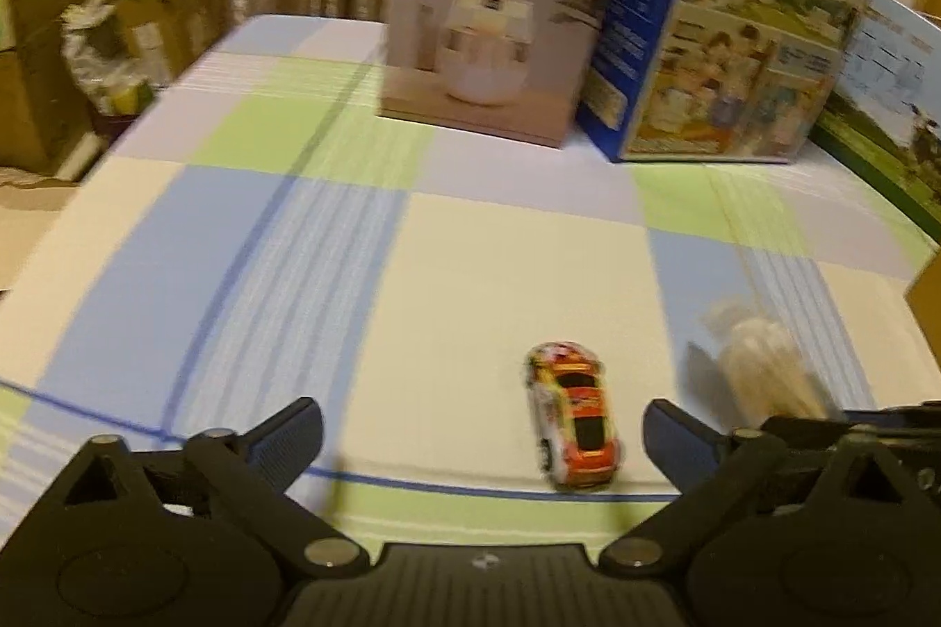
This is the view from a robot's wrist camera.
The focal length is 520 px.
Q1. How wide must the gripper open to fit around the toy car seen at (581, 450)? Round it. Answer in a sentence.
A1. My estimate is 3 cm.

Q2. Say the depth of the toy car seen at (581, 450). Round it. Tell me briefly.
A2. 18 cm from the camera.

